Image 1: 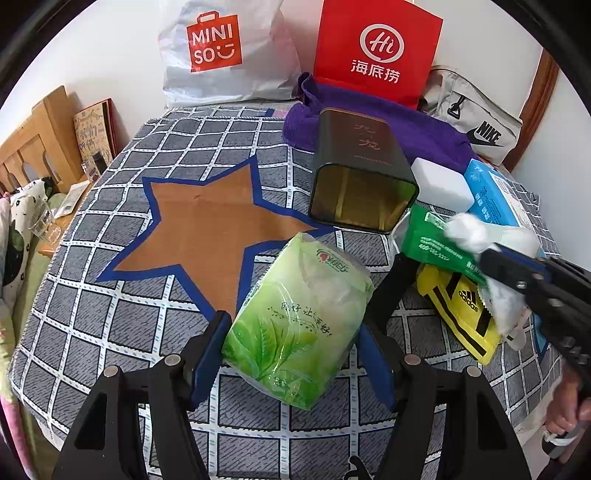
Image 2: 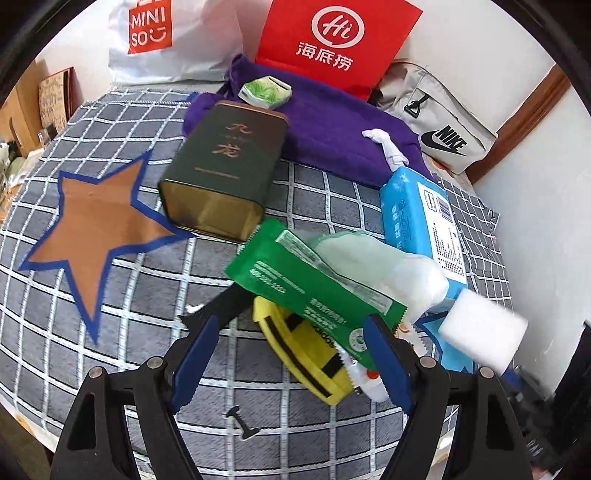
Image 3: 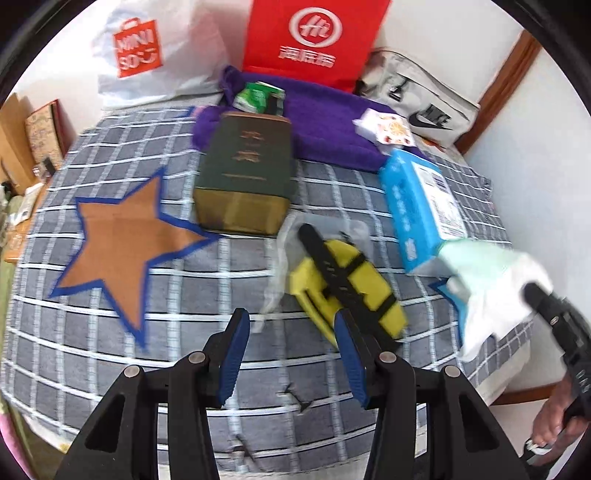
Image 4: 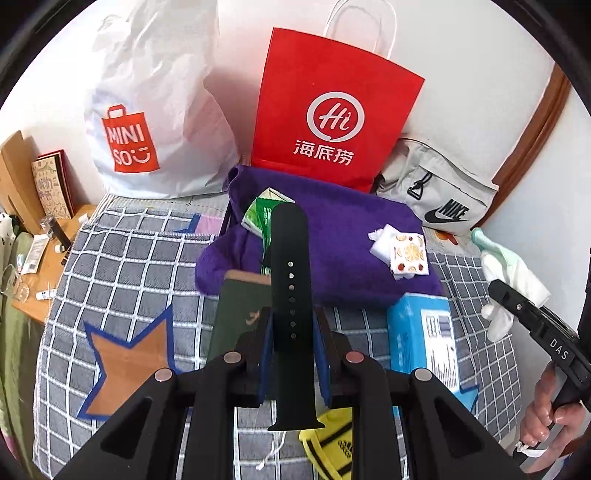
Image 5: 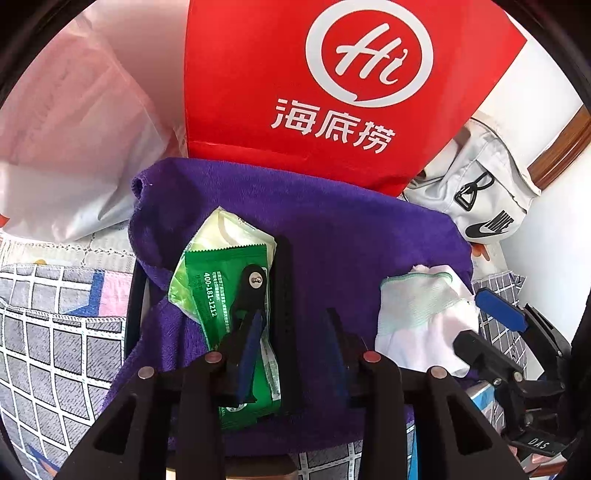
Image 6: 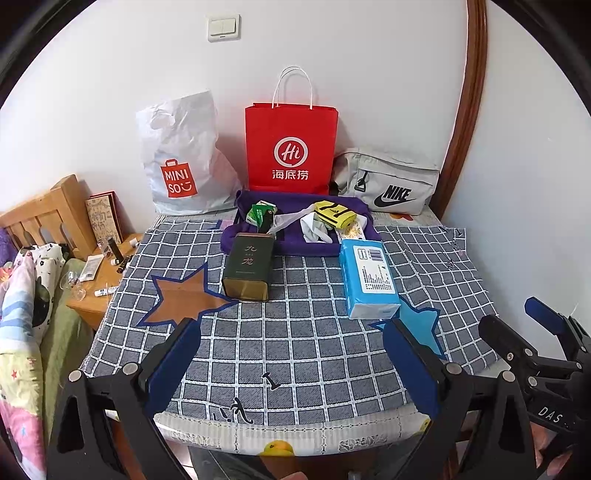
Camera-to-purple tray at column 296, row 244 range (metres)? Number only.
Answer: 0.469
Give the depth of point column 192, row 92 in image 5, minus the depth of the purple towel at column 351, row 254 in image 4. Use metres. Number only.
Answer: -0.231
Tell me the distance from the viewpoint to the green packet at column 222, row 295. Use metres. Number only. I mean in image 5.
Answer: 0.129
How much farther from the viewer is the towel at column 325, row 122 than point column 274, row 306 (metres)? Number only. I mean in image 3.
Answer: 0.142
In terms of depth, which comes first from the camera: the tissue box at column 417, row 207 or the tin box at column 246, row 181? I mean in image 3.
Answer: tin box
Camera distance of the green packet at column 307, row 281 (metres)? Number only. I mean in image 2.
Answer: 0.152
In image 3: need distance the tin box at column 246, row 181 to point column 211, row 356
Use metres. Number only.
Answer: 0.127
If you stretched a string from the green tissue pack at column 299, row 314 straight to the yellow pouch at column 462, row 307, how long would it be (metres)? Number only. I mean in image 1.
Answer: 0.140
